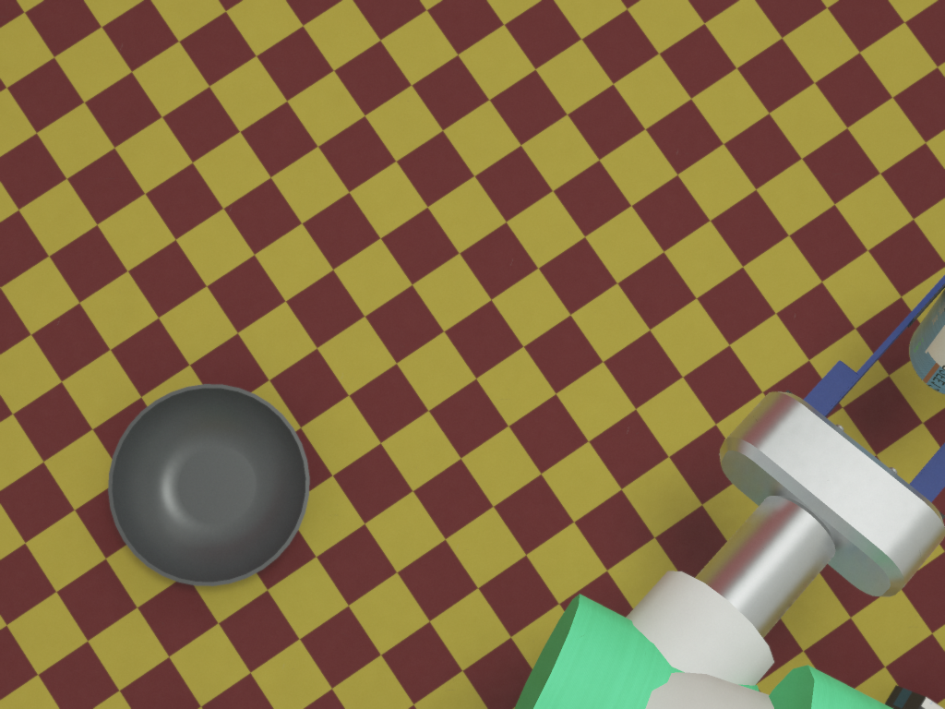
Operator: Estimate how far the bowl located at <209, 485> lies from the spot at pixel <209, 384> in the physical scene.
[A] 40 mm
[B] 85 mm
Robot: [B]
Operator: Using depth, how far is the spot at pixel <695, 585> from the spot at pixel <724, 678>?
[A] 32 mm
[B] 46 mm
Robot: [B]
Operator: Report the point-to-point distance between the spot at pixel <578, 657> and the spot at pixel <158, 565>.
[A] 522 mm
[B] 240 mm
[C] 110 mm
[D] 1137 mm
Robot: [A]
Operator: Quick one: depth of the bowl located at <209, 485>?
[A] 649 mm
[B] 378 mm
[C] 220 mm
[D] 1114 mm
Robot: [D]
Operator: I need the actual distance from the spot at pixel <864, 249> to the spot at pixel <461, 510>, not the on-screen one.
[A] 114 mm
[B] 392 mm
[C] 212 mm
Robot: [B]
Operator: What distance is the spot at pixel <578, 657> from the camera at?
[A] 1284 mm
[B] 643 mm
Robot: [B]
